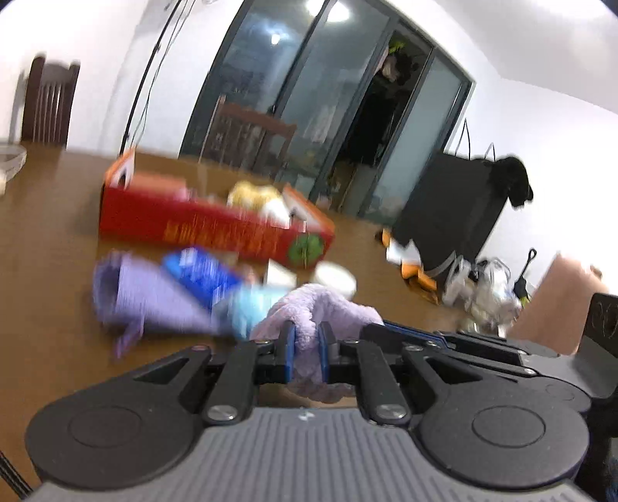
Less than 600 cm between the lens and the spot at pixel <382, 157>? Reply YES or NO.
YES.
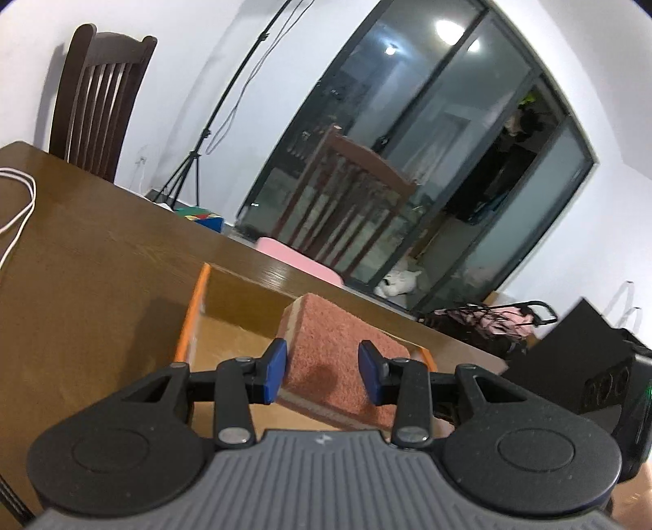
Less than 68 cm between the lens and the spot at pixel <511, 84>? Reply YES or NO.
NO.
